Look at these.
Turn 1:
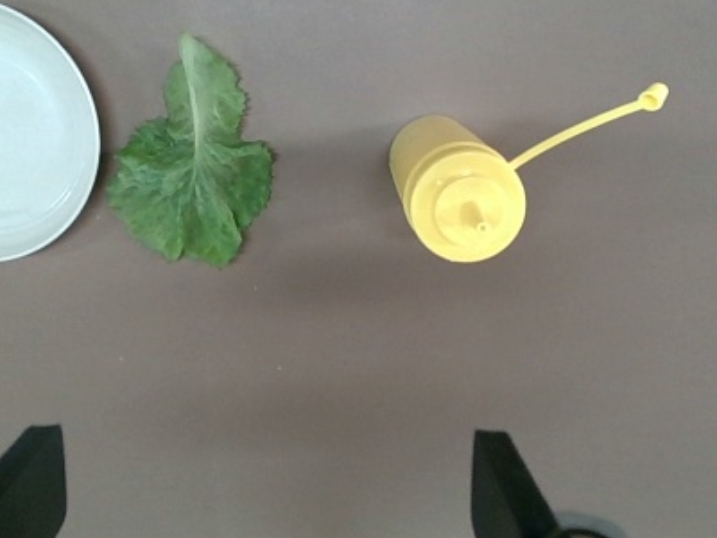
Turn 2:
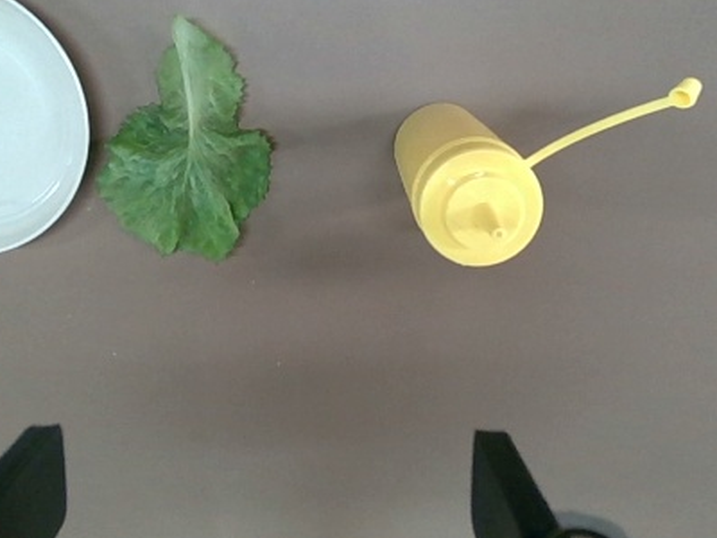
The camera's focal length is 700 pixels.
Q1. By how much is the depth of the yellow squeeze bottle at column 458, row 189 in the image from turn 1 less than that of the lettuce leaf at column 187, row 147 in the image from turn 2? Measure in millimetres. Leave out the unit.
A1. 132

